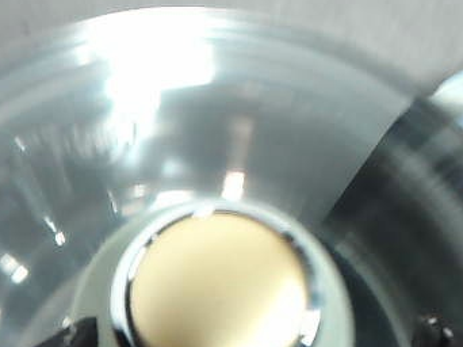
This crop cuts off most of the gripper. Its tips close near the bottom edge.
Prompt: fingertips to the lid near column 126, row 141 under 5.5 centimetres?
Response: No.

